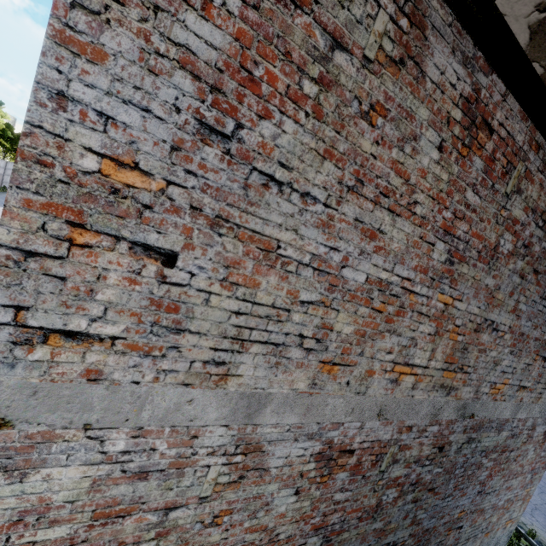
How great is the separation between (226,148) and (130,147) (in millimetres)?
510

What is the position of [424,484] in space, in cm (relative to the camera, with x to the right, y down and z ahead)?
(219, 305, 395)

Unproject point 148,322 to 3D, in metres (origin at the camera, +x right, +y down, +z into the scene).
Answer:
(-0.76, 0.31, 1.67)

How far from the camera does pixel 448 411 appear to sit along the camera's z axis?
3.68m

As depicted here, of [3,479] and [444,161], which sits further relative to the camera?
[444,161]

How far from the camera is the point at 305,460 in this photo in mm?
2656

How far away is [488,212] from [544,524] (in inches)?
522

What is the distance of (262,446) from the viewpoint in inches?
92.7

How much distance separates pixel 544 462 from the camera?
21.3 feet

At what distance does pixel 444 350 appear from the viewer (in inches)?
127

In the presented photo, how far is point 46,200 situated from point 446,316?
360 centimetres

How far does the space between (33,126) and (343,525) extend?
4643mm

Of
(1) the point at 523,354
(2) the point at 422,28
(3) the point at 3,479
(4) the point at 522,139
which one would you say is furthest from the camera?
(1) the point at 523,354

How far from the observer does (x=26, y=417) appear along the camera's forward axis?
1.52 metres

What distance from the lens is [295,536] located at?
2.91 meters

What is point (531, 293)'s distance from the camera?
3.83m

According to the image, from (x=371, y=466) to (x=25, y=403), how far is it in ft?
11.2

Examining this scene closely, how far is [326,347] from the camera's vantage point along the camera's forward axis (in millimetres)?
2377

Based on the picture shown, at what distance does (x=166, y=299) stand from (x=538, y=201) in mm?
4272

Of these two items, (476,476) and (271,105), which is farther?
(476,476)

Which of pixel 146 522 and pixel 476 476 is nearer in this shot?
pixel 146 522

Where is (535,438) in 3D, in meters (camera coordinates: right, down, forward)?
(5.45, 3.45, 5.67)

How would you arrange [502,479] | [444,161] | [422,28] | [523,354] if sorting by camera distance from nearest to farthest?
[422,28] → [444,161] → [523,354] → [502,479]
